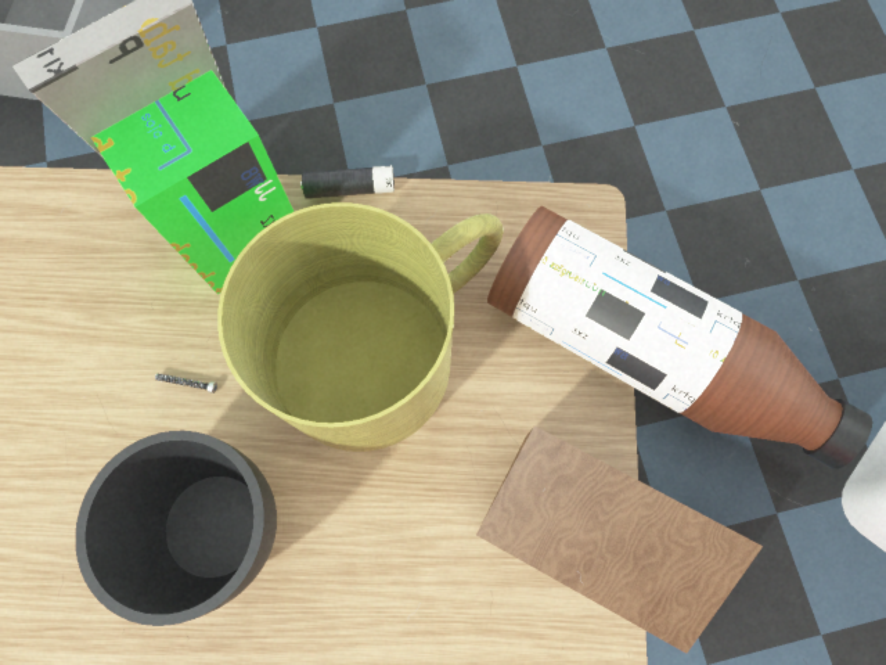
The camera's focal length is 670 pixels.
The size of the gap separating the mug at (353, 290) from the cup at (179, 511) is 2.2 cm.
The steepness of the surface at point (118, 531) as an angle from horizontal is 82 deg.
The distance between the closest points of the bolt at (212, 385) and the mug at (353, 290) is 2.9 cm.
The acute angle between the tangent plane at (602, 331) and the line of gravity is 43 deg.
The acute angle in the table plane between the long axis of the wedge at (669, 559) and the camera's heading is 61 deg.
